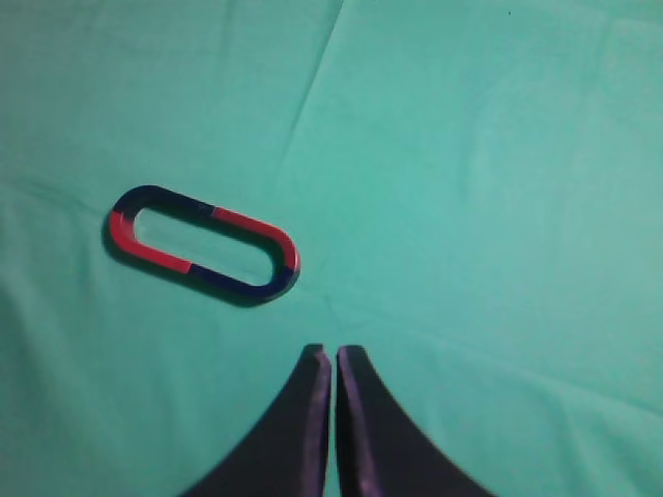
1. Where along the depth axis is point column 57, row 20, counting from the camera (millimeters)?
I'd estimate 511 mm.
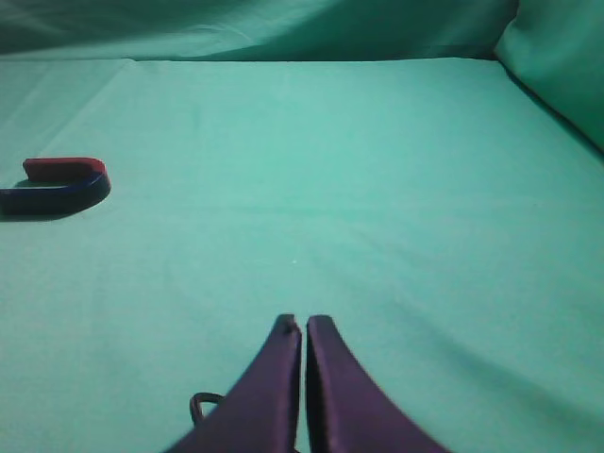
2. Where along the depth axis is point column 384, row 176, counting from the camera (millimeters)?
I'd estimate 418 mm.
